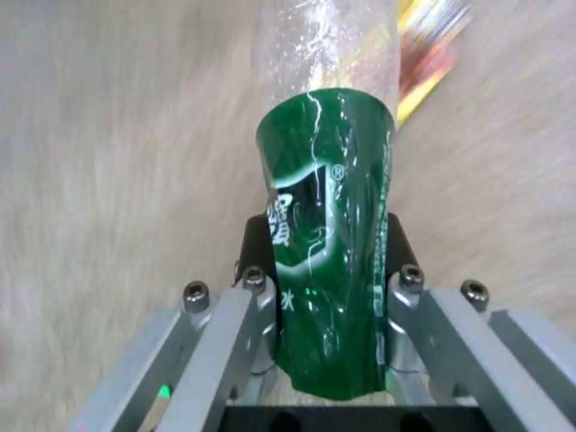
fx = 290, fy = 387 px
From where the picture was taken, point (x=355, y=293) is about 93 mm away.
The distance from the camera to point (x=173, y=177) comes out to 265 mm.
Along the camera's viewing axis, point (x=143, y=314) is 235 mm out.
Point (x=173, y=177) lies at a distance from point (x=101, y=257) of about 78 mm.
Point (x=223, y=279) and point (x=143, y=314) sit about 67 mm from each other.
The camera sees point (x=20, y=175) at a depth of 262 mm.
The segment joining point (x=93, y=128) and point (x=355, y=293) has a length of 288 mm.
